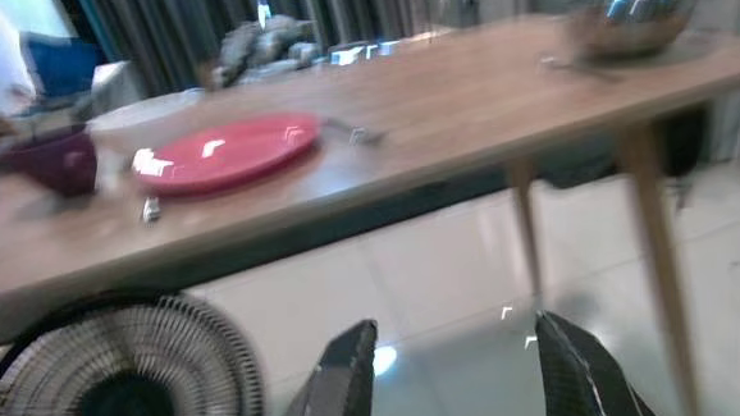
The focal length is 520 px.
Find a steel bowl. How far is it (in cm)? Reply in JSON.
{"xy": [635, 18], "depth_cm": 65.5}
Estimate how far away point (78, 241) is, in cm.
50.7
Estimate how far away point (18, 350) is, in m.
0.552
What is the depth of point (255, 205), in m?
0.498
